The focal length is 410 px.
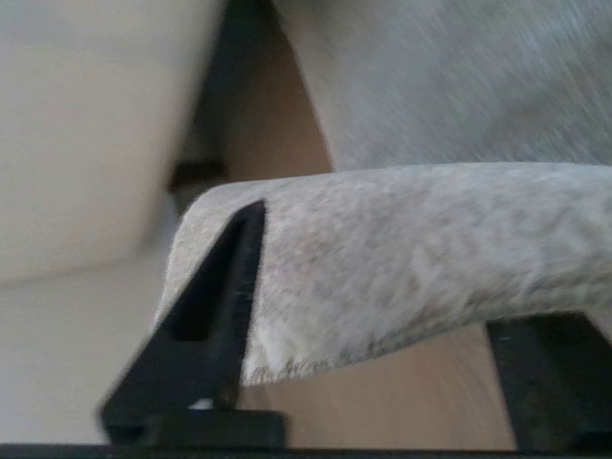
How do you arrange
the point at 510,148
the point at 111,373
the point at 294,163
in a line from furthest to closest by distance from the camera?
the point at 111,373, the point at 294,163, the point at 510,148

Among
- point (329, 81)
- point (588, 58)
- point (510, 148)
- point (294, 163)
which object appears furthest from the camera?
point (294, 163)

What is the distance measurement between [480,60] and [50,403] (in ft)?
2.224

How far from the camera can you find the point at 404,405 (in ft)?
1.257

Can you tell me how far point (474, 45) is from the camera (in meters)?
0.256

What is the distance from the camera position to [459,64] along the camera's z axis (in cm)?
26.8

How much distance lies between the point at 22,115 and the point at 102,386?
47.5cm

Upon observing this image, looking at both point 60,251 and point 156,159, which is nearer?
point 156,159

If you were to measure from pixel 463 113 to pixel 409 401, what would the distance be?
0.850 ft

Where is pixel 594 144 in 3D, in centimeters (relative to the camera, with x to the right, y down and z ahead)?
(14.9, -4.4, 20.2)

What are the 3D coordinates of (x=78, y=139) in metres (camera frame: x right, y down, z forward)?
(-0.177, -0.070, 0.331)

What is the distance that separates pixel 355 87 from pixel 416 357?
25.1 cm

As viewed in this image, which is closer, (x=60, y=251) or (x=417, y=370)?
(x=417, y=370)

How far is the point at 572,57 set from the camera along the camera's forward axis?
20.5 centimetres

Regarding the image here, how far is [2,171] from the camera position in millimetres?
339

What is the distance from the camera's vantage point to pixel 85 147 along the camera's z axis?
1.125 feet

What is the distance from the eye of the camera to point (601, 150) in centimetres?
19.9

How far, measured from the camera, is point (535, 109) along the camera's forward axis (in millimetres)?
227

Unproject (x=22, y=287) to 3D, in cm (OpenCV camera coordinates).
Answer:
(-41.7, 8.5, 62.9)

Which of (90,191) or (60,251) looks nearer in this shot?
(90,191)

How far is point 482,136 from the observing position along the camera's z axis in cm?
26.0

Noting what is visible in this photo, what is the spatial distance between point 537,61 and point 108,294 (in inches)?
26.10

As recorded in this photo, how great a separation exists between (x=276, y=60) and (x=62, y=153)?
27.1cm
